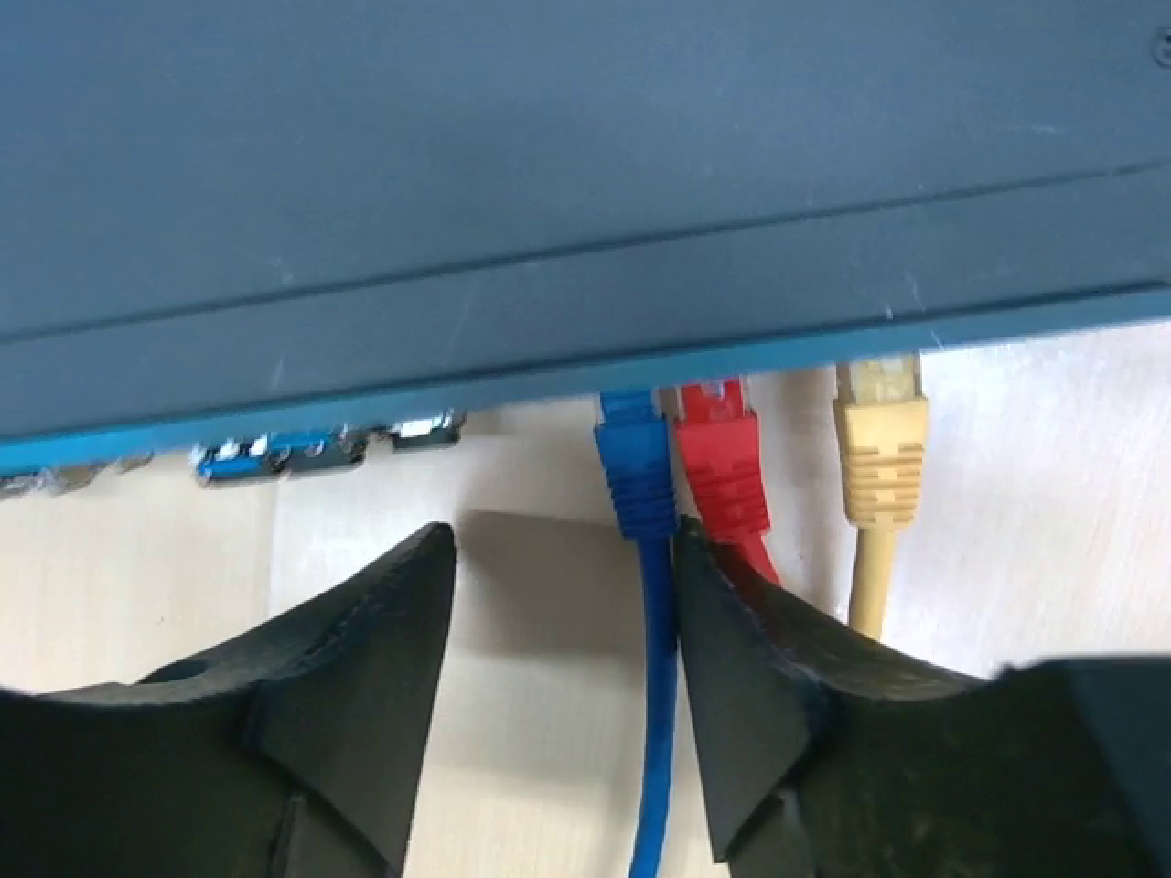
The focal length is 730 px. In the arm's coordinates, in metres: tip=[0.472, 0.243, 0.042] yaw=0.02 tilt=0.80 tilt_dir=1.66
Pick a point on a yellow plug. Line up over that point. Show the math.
Yellow plug: at (880, 406)
Where the gripper would land: (565, 534)
Gap right in the image: about 0.055 m
Gap up in the image: about 0.027 m
Image right, in the arm's axes = (cos(yaw), sin(yaw)) = (cos(0.02), sin(0.02)) = (1.000, 0.020)
Image up, in the arm's axes = (-sin(yaw), cos(yaw)) = (-0.020, 1.000)
Move = gap right * image right + gap up * image up = 0.055 * (1.000, 0.020) + 0.027 * (-0.020, 1.000) = (0.054, 0.028) m
New position = tip + move = (0.472, 0.243) + (0.054, 0.028) = (0.526, 0.271) m
Length of the move = sqrt(0.054^2 + 0.028^2) = 0.061 m
Lined up before moving (within 0.02 m)? 0.061 >= 0.02, so no
